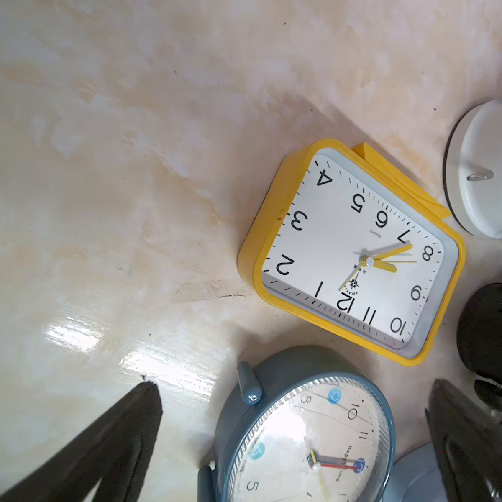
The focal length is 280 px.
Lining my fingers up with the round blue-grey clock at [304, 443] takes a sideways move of 1.0 cm to the right.
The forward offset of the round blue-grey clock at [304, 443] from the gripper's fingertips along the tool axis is 4.3 cm.
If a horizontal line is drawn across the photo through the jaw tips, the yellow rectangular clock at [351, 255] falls above it.
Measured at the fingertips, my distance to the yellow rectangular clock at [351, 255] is 11.4 cm.
